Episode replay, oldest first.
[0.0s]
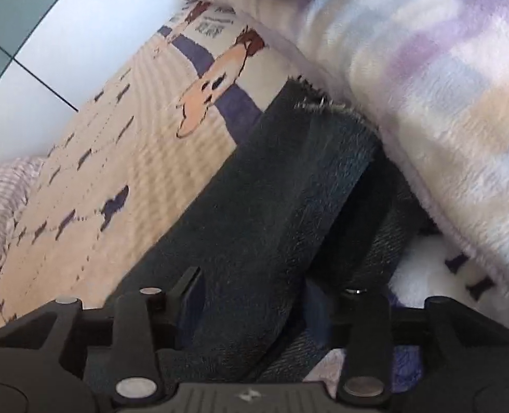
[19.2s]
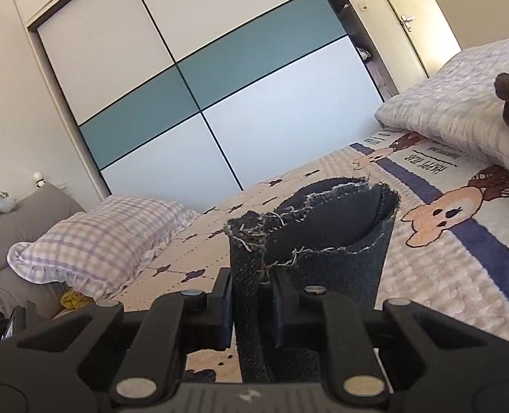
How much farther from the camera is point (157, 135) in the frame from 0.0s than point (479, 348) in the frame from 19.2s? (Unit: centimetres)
41.8
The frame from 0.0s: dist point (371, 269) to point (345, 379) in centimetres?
7.9
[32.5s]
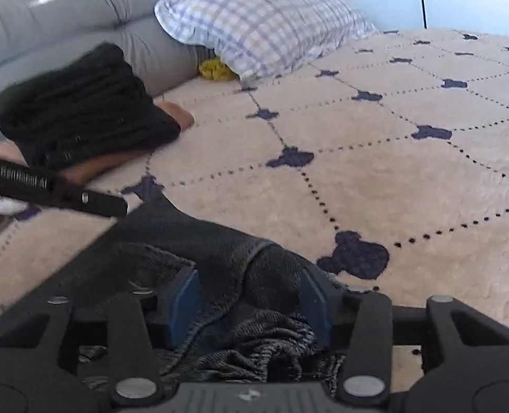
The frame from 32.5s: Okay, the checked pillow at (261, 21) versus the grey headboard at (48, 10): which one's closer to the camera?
grey headboard
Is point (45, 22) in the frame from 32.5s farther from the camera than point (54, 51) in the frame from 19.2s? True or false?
False
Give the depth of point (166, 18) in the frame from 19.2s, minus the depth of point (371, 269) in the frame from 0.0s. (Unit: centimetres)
178.1
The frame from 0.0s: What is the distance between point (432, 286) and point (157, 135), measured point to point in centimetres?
41.3
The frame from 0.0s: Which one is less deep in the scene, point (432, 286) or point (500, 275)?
point (500, 275)
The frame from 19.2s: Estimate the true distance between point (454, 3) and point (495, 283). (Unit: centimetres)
258.5
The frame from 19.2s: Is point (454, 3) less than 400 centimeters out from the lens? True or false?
True
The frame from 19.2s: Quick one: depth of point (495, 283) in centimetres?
29.7
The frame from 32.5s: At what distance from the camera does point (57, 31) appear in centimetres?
77.9
